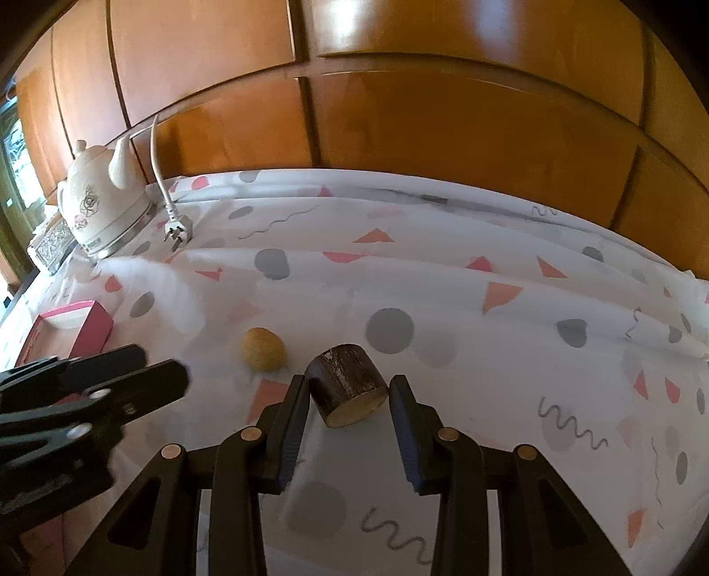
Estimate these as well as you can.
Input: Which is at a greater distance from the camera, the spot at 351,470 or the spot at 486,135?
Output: The spot at 486,135, I'd say.
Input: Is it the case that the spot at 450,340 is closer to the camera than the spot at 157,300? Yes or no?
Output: Yes.
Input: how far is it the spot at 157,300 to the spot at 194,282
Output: About 1.8 in.
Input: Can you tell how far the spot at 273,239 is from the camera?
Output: I'd say 9.5 in.
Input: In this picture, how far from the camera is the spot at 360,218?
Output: 9.7 in, roughly.
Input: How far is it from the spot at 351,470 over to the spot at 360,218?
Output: Approximately 8.2 in.
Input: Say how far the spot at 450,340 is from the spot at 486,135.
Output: My estimate is 8.4 in.
